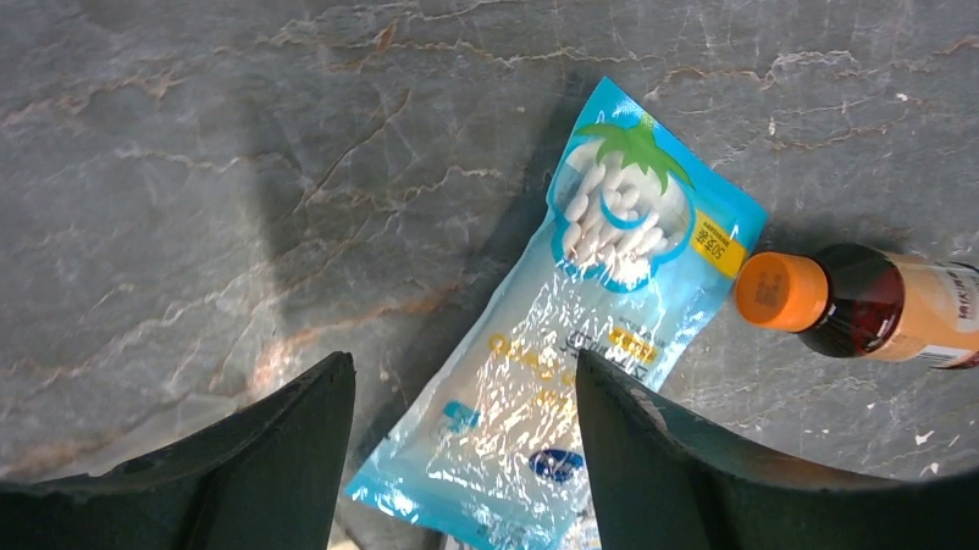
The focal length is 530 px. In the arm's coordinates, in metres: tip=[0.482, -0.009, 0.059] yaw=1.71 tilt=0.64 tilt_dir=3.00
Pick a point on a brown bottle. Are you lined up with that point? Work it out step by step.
Brown bottle: pixel (873, 304)
Where the gripper would land if it went straight down: (437, 309)
Offset right in the image: about 0.151 m
Offset up in the image: about 0.003 m
Image right, in the arm's axes = (cos(yaw), sin(yaw)) = (cos(1.71), sin(1.71)) = (-0.139, 0.990)
Image up, in the arm's axes = (-sin(yaw), cos(yaw)) = (-0.990, -0.139)
Move = offset right * image right + offset up * image up = 0.151 * (-0.139, 0.990) + 0.003 * (-0.990, -0.139) = (-0.024, 0.149) m
New position = tip + move = (0.482, -0.009) + (-0.024, 0.149) = (0.458, 0.140) m
Length of the move = sqrt((-0.024)^2 + 0.149^2) = 0.151 m
Lined up (within 0.02 m)? 0.151 >= 0.02, so no
